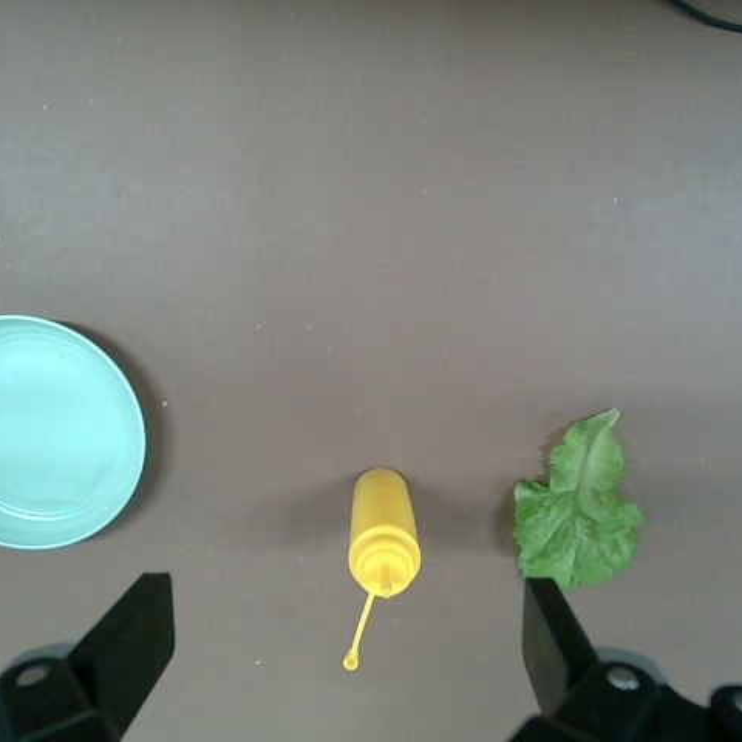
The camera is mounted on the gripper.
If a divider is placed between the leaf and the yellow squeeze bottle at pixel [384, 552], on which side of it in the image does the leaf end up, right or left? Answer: right
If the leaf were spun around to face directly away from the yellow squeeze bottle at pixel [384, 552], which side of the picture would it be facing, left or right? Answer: right
